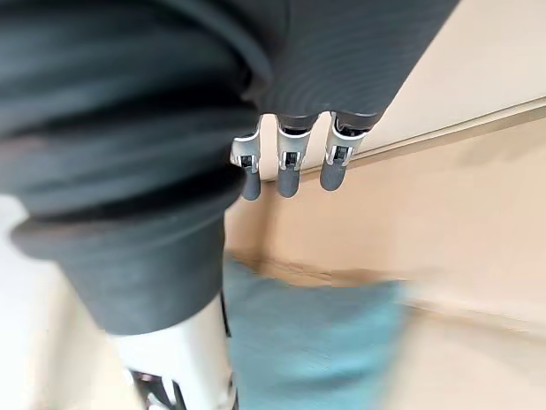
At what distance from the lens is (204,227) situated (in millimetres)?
61

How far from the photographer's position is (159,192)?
0.05 m

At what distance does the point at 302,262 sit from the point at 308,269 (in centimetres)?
2.4

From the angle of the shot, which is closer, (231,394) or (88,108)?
(88,108)

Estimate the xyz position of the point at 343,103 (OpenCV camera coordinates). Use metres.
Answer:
(0.021, -0.030, 0.083)

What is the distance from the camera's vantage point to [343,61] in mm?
65

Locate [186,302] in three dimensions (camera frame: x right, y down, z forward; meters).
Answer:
(-0.020, 0.023, 0.063)

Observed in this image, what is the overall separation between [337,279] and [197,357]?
381mm

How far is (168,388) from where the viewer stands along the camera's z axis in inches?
2.76

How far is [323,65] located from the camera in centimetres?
6.6

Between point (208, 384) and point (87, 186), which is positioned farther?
point (208, 384)

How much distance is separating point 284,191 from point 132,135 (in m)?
0.16

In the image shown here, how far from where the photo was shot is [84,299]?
0.06 m

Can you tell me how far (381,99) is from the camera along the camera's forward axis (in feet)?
0.28

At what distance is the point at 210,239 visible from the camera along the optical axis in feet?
0.21

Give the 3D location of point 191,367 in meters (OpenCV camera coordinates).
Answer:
(-0.022, 0.043, 0.069)

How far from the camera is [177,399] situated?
72 mm

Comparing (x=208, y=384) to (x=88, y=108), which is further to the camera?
(x=208, y=384)

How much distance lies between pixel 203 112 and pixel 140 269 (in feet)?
0.11

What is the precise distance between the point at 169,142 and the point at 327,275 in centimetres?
43.3

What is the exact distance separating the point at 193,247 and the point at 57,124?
0.03 metres
